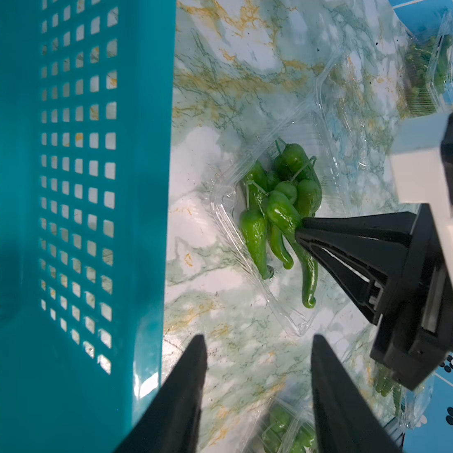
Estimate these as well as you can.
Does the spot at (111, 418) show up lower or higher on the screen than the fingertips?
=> Lower
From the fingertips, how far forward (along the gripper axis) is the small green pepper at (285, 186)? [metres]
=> 0.168 m
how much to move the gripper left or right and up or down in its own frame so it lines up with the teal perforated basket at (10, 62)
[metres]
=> Left 0.131 m; up 0.080 m
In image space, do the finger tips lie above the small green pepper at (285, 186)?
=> No
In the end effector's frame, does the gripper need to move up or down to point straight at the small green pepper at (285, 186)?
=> Down
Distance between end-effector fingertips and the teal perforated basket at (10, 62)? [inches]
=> 7.3 in
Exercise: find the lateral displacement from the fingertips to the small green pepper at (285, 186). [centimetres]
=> Right 3.1 cm
